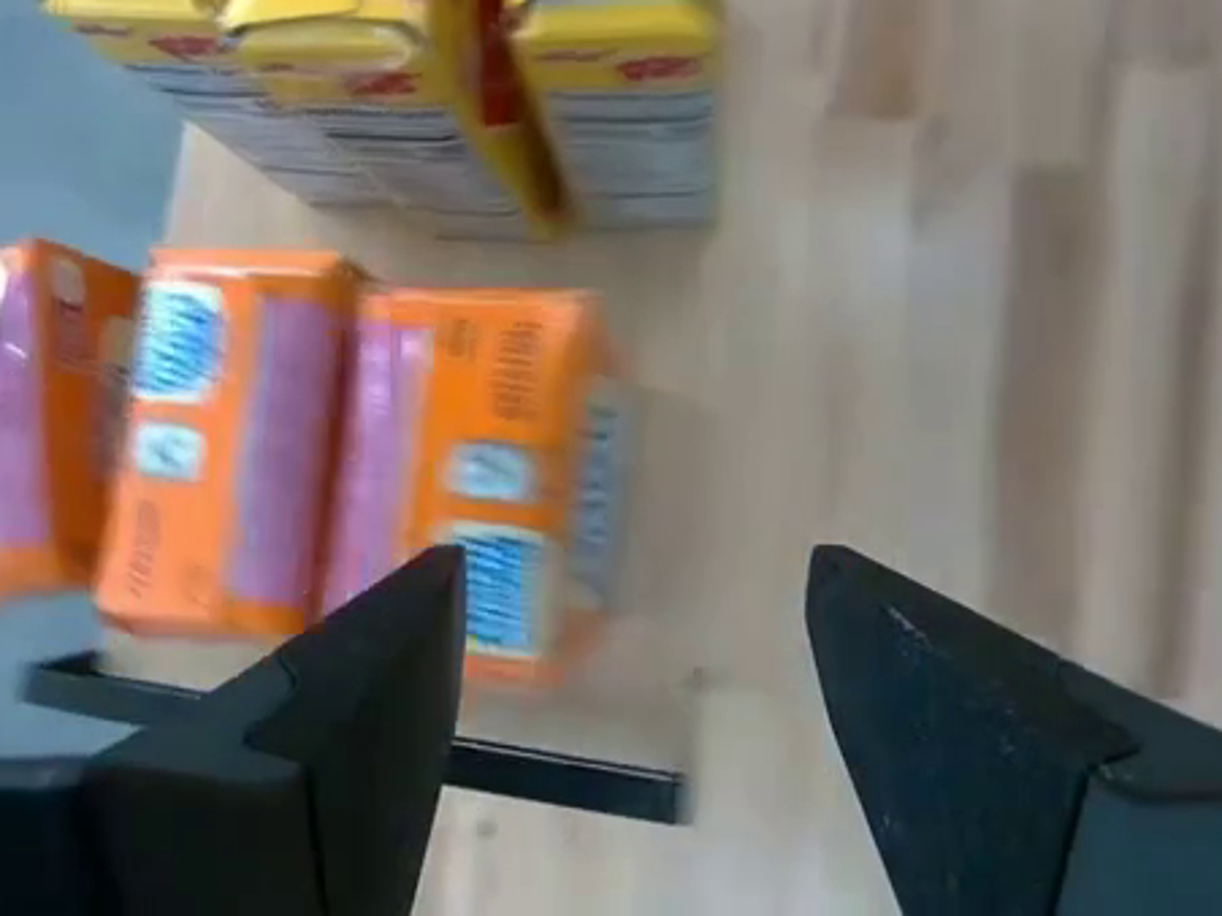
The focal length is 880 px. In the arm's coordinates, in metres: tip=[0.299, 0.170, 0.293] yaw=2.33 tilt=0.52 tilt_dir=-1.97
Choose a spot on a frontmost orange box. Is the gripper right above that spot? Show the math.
Frontmost orange box: at (247, 310)
Where the gripper would land: (743, 554)
Gap right in the picture ≈ -0.078 m
Gap up in the picture ≈ 0.050 m
Picture right, in the arm's axes = (cos(yaw), sin(yaw)) = (cos(2.33), sin(2.33)) = (-0.688, 0.725)
Picture up, in the arm's axes = (-sin(yaw), cos(yaw)) = (-0.725, -0.688)
Move = gap right × picture right + gap up × picture up = -0.078 × (-0.688, 0.725) + 0.050 × (-0.725, -0.688) = (0.017, -0.091) m
Goal = tip + move = (0.299, 0.170) + (0.017, -0.091) = (0.316, 0.079) m
Length of the move = √(0.017² + (-0.091)²) = 0.093 m
Lined up (within 0.02 m)? 0.093 ≥ 0.02, so no
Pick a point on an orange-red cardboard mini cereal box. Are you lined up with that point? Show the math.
Orange-red cardboard mini cereal box: at (489, 405)
Where the gripper would land: (743, 554)
Gap right in the picture ≈ -0.034 m
Gap up in the picture ≈ 0.031 m
Picture right, in the arm's axes = (cos(yaw), sin(yaw)) = (cos(2.33), sin(2.33)) = (-0.688, 0.725)
Picture up, in the arm's axes = (-sin(yaw), cos(yaw)) = (-0.725, -0.688)
Move = gap right × picture right + gap up × picture up = -0.034 × (-0.688, 0.725) + 0.031 × (-0.725, -0.688) = (0.001, -0.046) m
Goal = tip + move = (0.299, 0.170) + (0.001, -0.046) = (0.300, 0.124) m
Length of the move = √(0.001² + (-0.046)²) = 0.046 m
Lined up (within 0.02 m)? 0.046 ≥ 0.02, so no
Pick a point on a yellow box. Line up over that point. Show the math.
Yellow box: at (361, 20)
Where the gripper would land: (743, 554)
Gap right in the picture ≈ -0.058 m
Gap up in the picture ≈ 0.105 m
Picture right, in the arm's axes = (cos(yaw), sin(yaw)) = (cos(2.33), sin(2.33)) = (-0.688, 0.725)
Picture up, in the arm's axes = (-sin(yaw), cos(yaw)) = (-0.725, -0.688)
Move = gap right × picture right + gap up × picture up = -0.058 × (-0.688, 0.725) + 0.105 × (-0.725, -0.688) = (-0.036, -0.114) m
Goal = tip + move = (0.299, 0.170) + (-0.036, -0.114) = (0.263, 0.056) m
Length of the move = √((-0.036)² + (-0.114)²) = 0.120 m
Lined up to begin with (within 0.02 m)? 0.120 ≥ 0.02, so no
